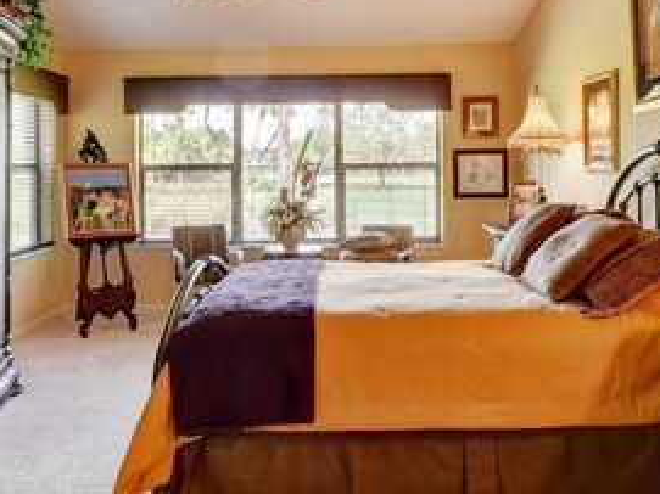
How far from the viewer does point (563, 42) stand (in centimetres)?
432

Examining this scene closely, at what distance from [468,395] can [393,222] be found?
11.6ft

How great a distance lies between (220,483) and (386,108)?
399cm

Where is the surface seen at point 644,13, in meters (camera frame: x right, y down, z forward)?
(1.61, -1.21, 3.16)

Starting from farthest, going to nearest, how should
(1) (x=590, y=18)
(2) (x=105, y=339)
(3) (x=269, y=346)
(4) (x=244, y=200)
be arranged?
(4) (x=244, y=200)
(2) (x=105, y=339)
(1) (x=590, y=18)
(3) (x=269, y=346)

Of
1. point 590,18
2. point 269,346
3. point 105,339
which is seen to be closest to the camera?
point 269,346

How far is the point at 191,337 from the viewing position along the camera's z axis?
2.37 m

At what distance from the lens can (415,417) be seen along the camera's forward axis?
2404mm

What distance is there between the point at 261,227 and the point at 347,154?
1037 millimetres

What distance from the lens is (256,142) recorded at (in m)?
5.72

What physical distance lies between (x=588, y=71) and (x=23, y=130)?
430 centimetres

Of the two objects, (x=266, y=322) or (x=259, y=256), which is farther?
(x=259, y=256)

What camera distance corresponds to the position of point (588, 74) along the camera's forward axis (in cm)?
394

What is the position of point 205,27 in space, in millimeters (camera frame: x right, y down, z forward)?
(-1061, -1874, 5112)

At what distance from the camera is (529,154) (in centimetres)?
515

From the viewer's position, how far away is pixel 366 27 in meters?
5.18

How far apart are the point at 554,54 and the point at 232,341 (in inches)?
134

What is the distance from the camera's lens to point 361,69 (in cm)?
553

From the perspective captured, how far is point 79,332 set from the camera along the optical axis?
5040 millimetres

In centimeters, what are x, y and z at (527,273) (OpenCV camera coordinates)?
(90, 10, 299)

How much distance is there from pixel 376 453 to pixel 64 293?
13.8 ft

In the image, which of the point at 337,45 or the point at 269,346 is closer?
the point at 269,346

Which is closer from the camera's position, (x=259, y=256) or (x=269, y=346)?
(x=269, y=346)
